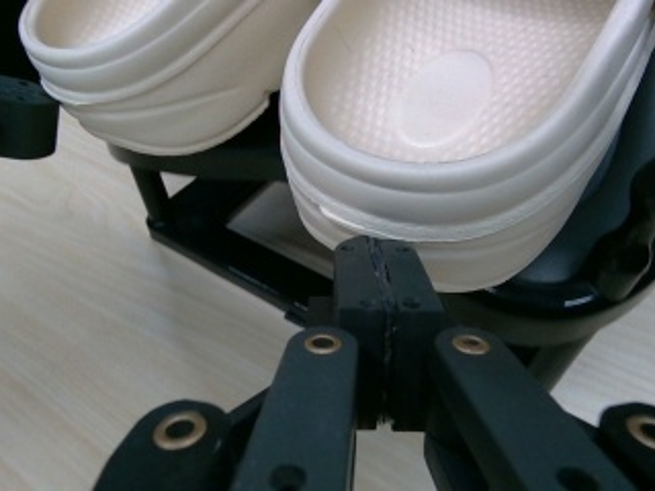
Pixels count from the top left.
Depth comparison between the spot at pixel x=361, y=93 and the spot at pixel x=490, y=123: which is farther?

spot at pixel x=361, y=93

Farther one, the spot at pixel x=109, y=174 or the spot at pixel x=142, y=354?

spot at pixel x=109, y=174

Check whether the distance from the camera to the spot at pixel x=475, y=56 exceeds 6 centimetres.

Yes.

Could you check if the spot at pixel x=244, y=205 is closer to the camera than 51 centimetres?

Yes.

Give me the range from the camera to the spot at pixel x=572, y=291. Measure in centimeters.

14.3

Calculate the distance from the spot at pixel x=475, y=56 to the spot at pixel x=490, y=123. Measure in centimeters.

3.4

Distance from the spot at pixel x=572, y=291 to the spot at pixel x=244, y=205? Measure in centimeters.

24.3

